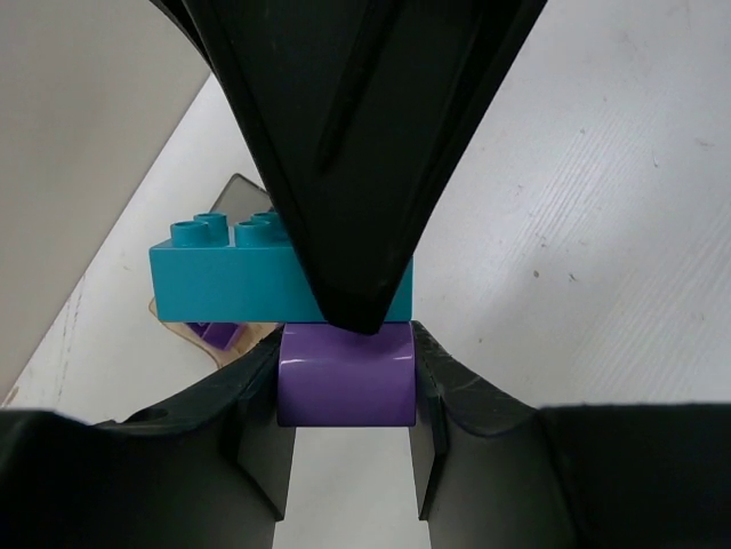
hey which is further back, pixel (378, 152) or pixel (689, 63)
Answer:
Pixel (689, 63)
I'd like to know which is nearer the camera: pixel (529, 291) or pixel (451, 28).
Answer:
Pixel (451, 28)
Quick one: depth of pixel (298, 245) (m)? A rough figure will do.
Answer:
0.09 m
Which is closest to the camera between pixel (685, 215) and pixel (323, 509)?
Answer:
Pixel (685, 215)
